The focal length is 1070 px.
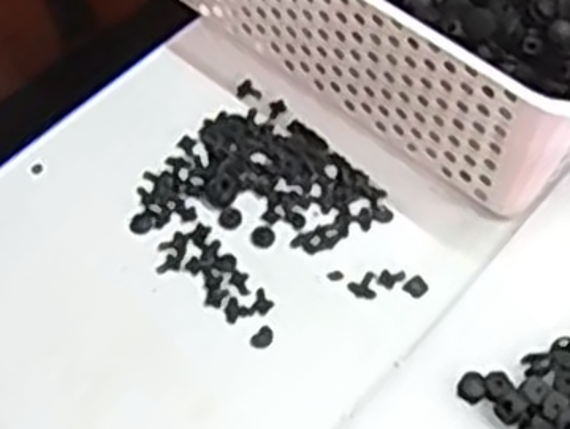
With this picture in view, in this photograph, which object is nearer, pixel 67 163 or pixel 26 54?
pixel 67 163

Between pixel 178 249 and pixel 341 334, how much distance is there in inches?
3.81

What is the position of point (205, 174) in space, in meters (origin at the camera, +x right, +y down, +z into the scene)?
(-0.045, -0.022, 0.595)

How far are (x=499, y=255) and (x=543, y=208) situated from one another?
0.133 feet

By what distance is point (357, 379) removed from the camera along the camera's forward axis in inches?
20.96

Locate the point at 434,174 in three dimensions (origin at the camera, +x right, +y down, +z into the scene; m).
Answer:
(0.084, -0.023, 0.605)

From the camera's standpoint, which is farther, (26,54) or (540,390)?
(26,54)

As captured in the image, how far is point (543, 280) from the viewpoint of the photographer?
1.833 feet

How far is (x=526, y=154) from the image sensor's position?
0.54 metres

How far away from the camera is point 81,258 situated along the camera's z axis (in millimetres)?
561

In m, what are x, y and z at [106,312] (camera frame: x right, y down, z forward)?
(-0.092, 0.050, 0.548)

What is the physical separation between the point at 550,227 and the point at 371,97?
0.12 m

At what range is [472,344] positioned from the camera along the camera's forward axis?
1.763ft

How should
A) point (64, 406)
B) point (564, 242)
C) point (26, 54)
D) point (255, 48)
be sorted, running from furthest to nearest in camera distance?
point (26, 54) > point (255, 48) > point (564, 242) > point (64, 406)

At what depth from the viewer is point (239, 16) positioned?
0.63 meters

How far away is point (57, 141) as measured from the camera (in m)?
0.60

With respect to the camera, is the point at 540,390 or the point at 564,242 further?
the point at 564,242

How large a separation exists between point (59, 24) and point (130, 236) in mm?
285

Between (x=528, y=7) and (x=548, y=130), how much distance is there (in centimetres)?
12.9

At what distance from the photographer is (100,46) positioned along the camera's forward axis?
2.662 feet

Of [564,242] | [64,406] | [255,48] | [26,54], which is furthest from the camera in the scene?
[26,54]

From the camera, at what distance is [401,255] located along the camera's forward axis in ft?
1.89

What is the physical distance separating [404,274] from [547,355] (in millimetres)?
82
